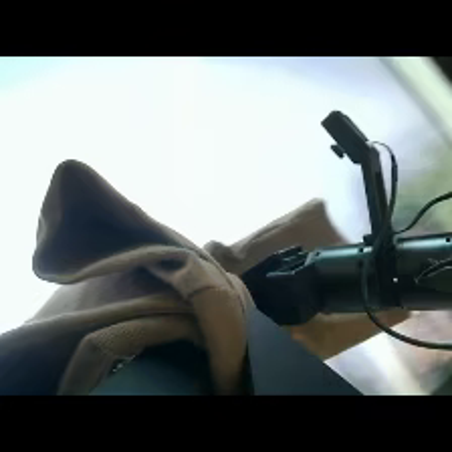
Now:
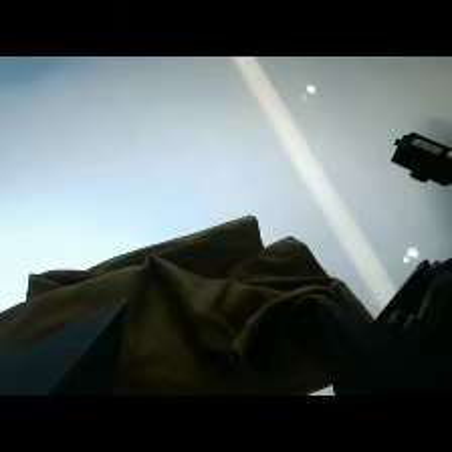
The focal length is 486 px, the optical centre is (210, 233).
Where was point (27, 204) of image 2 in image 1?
out of view
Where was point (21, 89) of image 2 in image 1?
out of view
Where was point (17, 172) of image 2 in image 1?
out of view
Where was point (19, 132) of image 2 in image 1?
out of view
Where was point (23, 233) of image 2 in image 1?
out of view
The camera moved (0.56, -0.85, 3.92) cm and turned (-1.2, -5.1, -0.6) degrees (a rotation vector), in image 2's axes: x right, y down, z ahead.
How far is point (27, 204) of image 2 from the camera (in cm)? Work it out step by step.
Match in image 1: out of view, so can't triangulate
Depth ≈ 47.8 cm
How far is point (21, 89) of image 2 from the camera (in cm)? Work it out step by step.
Match in image 1: out of view, so can't triangulate
Depth ≈ 52.7 cm
